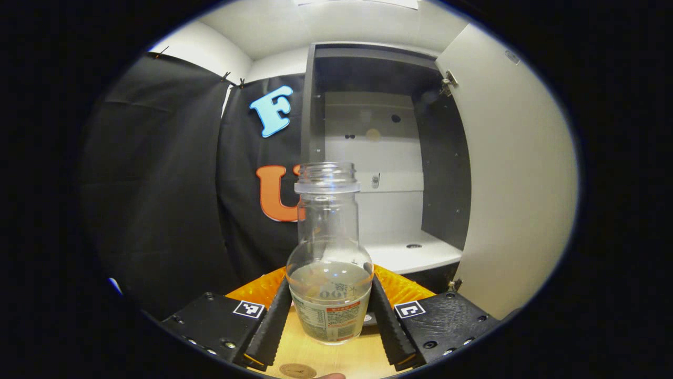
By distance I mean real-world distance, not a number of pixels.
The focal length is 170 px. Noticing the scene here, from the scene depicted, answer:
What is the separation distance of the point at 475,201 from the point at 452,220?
0.383 feet

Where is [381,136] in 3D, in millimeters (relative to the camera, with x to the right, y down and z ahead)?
(170, -227, 566)

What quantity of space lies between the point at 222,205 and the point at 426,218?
3.208 ft

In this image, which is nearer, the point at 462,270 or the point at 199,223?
the point at 462,270

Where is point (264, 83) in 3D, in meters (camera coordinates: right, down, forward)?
(-0.470, -0.817, 0.826)

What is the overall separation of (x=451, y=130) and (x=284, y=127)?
777 mm

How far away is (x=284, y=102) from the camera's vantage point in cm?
82.2

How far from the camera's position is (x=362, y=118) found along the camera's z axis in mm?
570

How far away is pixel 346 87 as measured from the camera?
523 millimetres

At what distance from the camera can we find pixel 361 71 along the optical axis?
1.250 ft

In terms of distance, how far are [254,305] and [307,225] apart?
0.07 metres

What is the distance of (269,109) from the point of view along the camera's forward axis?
32.35 inches

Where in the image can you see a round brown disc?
[297, 370]

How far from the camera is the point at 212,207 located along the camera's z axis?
0.72 metres

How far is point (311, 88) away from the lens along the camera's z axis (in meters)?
0.28

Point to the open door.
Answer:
[516,179]

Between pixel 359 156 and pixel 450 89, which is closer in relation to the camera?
pixel 450 89

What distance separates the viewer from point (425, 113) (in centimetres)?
47.2

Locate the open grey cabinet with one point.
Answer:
(368, 158)

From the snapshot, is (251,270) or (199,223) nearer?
(199,223)
